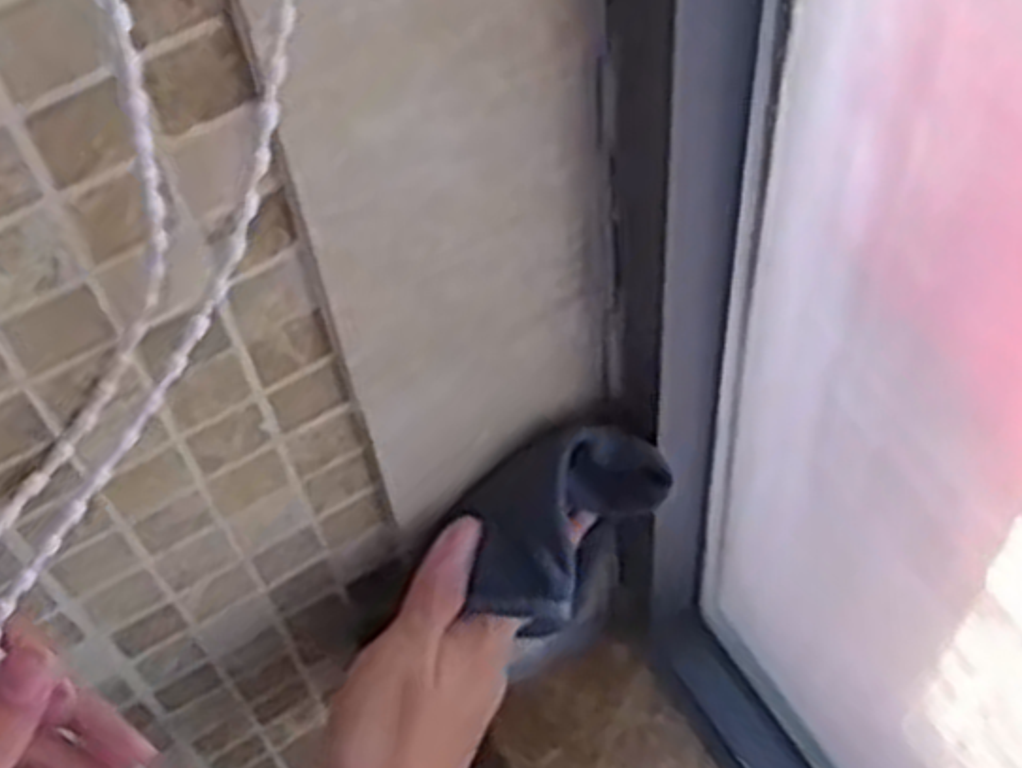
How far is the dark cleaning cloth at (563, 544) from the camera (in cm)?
55.1
